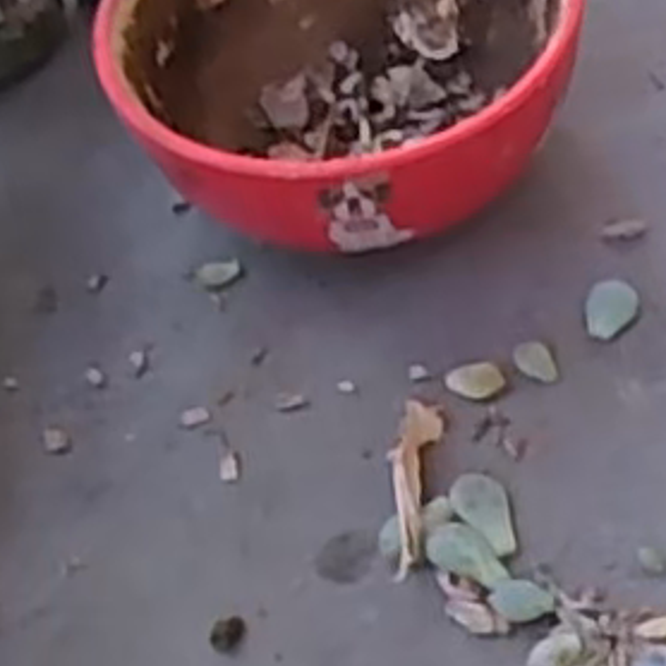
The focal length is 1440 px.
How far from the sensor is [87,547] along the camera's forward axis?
40.8cm

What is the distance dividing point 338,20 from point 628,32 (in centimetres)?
10.3

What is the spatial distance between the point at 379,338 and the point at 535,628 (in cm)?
10.2

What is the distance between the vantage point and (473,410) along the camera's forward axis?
413 mm

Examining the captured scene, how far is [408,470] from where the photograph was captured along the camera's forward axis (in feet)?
1.296

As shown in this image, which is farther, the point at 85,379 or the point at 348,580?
the point at 85,379

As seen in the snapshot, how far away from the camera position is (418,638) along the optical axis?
377 millimetres

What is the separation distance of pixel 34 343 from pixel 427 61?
156mm

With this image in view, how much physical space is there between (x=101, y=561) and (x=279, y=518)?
0.048 metres

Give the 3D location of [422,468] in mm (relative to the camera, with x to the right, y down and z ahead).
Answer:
(25, 37, 401)

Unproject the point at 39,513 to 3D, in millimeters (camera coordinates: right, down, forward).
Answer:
(-81, 49, 416)

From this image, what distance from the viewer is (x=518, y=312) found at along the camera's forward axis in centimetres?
43.1

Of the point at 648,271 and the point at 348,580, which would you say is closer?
the point at 348,580

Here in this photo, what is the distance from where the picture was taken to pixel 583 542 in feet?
1.261

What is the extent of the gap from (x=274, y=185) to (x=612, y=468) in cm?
12.0

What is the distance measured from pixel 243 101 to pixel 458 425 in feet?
0.455

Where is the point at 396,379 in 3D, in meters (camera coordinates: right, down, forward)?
(0.019, 0.013, 0.422)

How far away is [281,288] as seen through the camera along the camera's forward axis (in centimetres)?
44.7

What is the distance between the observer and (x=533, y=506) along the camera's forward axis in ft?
1.289

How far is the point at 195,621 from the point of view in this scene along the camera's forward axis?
0.390 meters
